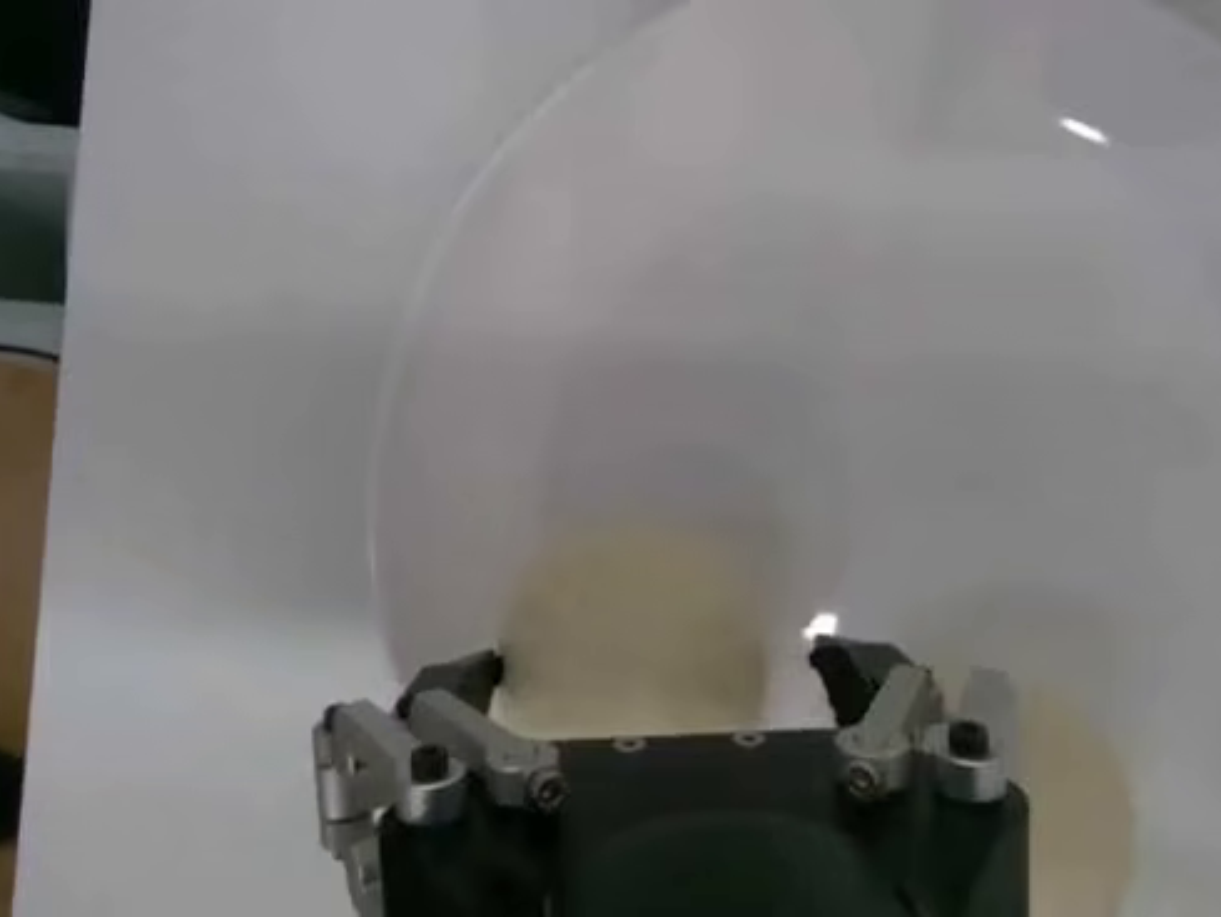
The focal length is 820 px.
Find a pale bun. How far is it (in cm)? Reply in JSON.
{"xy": [649, 611], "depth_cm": 23.7}
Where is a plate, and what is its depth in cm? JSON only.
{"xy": [860, 300], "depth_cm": 24.8}
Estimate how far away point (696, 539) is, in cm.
24.8
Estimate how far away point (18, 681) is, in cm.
100.0
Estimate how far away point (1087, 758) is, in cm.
23.9
